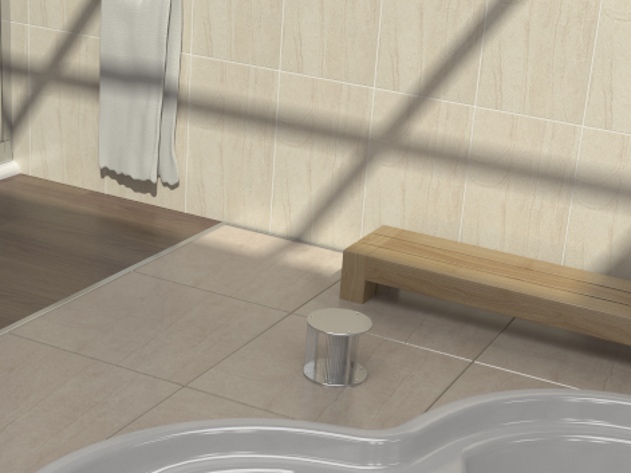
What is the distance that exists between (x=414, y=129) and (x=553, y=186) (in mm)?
427

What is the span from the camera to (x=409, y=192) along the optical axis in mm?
3383

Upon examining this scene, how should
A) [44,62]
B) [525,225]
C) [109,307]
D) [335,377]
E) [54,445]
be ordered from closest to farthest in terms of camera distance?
1. [54,445]
2. [335,377]
3. [109,307]
4. [525,225]
5. [44,62]

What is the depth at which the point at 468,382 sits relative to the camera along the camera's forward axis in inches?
108

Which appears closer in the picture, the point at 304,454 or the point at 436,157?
the point at 304,454

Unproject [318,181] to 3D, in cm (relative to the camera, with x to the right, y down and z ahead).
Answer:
(1, -16, 351)

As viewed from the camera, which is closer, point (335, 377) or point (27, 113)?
point (335, 377)

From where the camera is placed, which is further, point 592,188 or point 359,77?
point 359,77

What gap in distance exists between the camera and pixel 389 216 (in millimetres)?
3434

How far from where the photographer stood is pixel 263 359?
2791mm

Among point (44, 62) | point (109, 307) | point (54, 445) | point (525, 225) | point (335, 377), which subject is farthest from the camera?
point (44, 62)

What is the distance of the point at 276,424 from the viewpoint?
246 centimetres

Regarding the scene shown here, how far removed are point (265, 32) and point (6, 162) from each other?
109 centimetres

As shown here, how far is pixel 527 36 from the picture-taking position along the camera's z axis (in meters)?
3.11

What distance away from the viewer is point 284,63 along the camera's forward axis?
346cm

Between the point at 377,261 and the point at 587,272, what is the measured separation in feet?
1.83

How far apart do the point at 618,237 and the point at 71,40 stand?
1.81 metres

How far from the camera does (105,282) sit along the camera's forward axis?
3.17 metres

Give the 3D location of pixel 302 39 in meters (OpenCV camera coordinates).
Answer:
(-0.04, -0.56, 3.41)

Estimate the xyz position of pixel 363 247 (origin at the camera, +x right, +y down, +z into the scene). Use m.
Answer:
(0.13, 0.03, 3.16)

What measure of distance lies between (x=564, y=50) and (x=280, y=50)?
33.2 inches

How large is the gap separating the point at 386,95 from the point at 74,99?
3.58ft

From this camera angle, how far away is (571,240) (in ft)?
10.5
